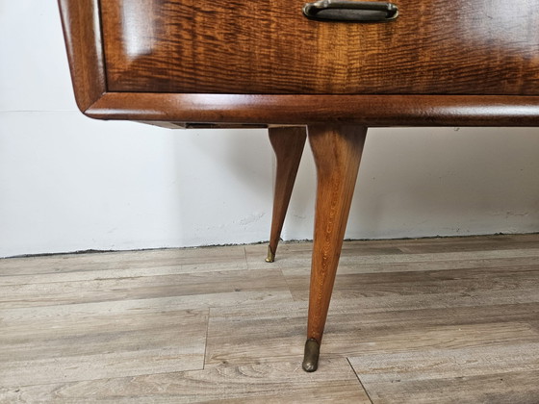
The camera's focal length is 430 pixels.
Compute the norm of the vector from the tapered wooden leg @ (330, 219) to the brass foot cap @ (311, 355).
163 mm
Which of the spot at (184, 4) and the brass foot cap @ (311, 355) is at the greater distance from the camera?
The brass foot cap @ (311, 355)
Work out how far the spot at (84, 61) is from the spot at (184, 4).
106 mm
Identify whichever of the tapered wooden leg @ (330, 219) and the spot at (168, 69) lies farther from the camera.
The tapered wooden leg @ (330, 219)
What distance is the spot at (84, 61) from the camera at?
396 mm
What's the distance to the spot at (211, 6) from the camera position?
392 mm
